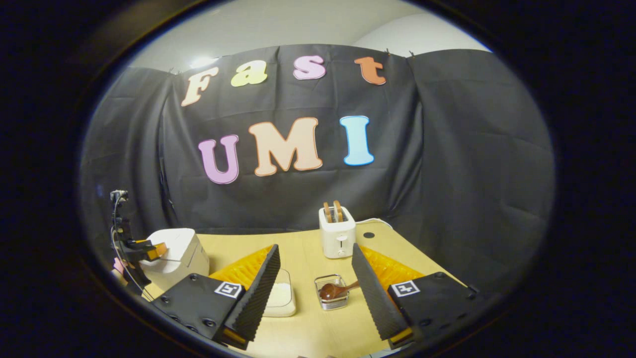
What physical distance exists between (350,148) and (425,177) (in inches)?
21.71

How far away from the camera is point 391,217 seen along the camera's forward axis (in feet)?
2.893

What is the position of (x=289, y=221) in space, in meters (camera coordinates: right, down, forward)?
(-0.157, 0.243, 0.872)

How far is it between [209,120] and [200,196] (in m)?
0.495

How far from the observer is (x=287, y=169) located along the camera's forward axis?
0.819 meters

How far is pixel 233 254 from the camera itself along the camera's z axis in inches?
22.39

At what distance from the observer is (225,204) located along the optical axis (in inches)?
31.46

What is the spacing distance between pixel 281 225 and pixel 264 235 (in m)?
0.143

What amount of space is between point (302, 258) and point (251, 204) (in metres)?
0.446

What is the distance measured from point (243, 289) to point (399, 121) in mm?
1054

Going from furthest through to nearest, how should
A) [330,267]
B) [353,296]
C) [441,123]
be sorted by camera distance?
[441,123], [330,267], [353,296]

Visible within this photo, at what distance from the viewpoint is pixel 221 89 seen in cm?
64.5

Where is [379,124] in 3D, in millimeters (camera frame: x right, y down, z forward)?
(368, -396, 834)

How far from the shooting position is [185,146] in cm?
68.9

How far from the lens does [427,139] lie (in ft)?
2.695

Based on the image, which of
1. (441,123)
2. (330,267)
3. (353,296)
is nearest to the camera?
(353,296)

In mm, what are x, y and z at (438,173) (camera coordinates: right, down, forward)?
(735, -65, 761)

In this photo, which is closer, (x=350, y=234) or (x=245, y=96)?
(x=350, y=234)

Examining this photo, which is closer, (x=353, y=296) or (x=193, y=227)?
(x=353, y=296)

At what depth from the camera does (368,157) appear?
84.4 cm

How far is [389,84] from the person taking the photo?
2.632 ft

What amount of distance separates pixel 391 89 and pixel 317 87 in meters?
0.498

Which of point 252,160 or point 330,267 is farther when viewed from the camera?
point 252,160
